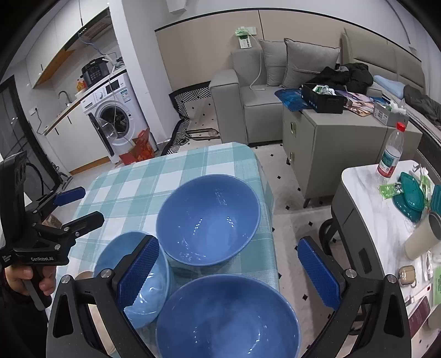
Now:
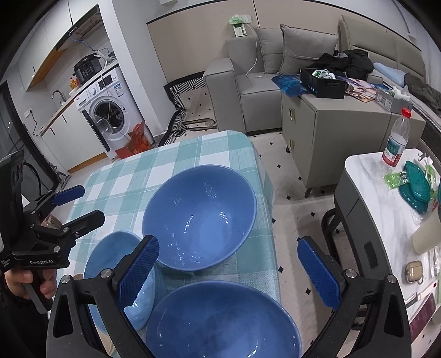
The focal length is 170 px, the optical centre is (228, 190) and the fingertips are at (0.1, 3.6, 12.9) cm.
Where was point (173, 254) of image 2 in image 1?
[182, 253]
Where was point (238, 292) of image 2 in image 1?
[242, 285]
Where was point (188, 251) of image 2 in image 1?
[196, 251]
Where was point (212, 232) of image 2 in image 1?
[218, 235]
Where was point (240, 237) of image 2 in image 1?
[244, 240]
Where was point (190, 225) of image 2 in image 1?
[199, 227]
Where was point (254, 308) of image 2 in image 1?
[258, 300]
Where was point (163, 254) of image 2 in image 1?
[174, 252]
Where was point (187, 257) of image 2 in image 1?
[195, 256]
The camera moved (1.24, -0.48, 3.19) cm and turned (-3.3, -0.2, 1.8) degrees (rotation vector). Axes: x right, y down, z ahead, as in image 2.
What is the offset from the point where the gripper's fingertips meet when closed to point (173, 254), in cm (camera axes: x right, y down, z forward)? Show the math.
Match in image 1: (182, 253)
Lens distortion: too large to triangulate
Estimated depth ≈ 22.4 cm
Right of the camera ≈ -8.1 cm
Down from the camera ≈ 9.3 cm
From the fingertips = (right, down, depth) - fingertips = (-8.1, 9.3, 22.4) - (0.1, 3.6, 12.9) = (-8.2, 5.7, 9.5) cm
Between the fingers? no
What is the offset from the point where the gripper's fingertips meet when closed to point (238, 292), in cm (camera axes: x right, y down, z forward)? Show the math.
Match in image 1: (242, 285)
Lens distortion: too large to triangulate
Estimated depth ≈ 15.4 cm
Right of the camera ≈ 1.0 cm
Down from the camera ≈ 10.7 cm
From the fingertips = (right, down, depth) - fingertips = (1.0, 10.7, 15.4) - (0.1, 3.6, 12.9) = (0.9, 7.1, 2.5) cm
Between the fingers? no
